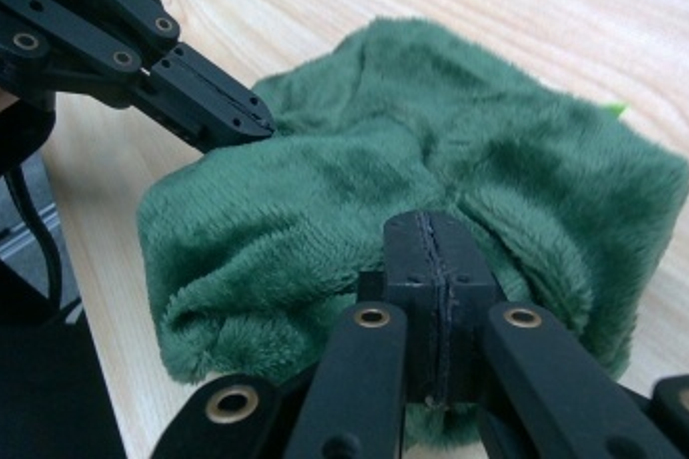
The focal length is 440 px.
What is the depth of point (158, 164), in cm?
24.5
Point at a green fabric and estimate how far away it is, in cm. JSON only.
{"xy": [420, 128], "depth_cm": 13.7}
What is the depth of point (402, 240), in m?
0.089
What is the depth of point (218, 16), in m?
0.320
